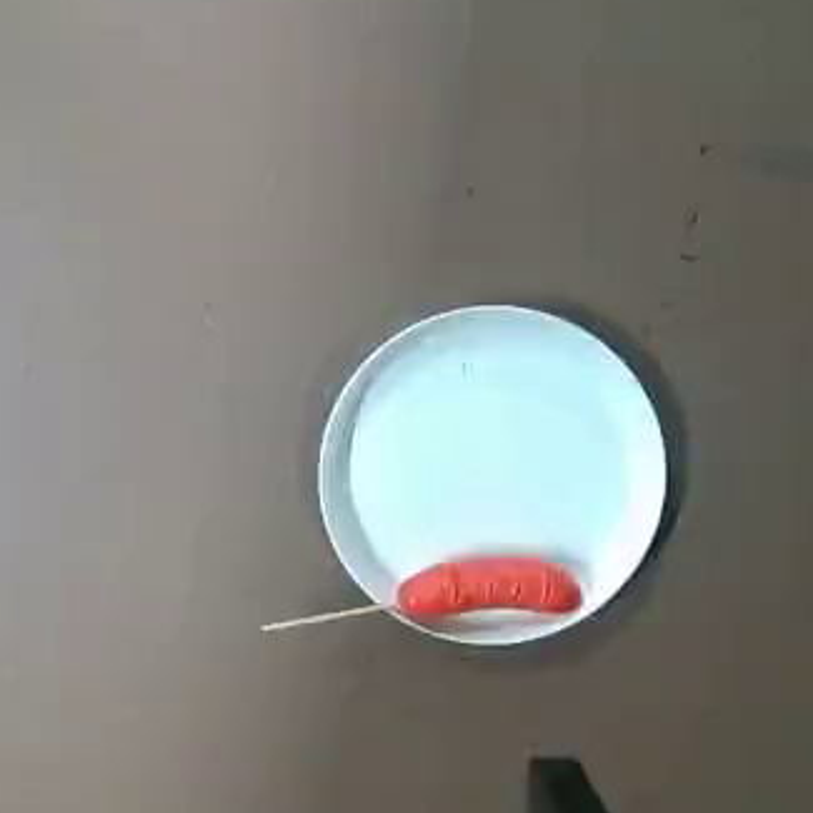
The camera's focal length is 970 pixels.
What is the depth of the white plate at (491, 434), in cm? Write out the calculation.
Real size ≈ 18.4 cm
Opposite edges: (318, 475), (666, 475)
Size in the image = 666 - 318 = 348 px
Depth = focal length * real size / size in the image = 970 * 18.4 / 348 = 51.3 cm
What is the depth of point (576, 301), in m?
0.519
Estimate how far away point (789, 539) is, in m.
0.526
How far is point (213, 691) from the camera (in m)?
0.564
